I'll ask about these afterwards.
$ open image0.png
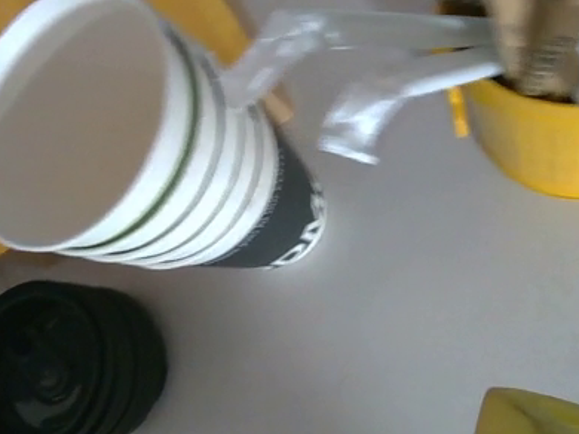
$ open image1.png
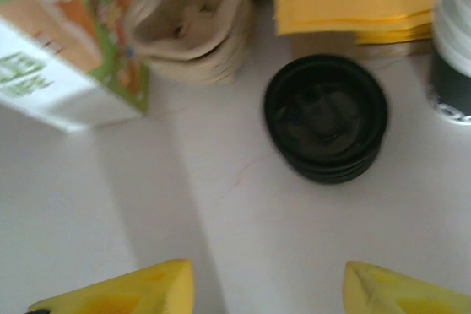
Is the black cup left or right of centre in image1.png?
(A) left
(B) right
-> (B)
